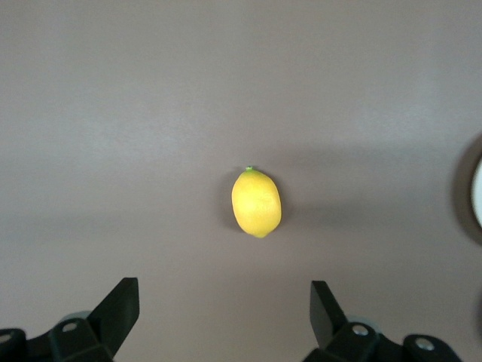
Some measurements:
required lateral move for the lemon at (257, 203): right
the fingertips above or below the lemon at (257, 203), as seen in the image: below
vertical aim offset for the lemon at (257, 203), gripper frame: up 2 centimetres
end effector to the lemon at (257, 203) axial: 20 centimetres
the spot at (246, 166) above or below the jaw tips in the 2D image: above
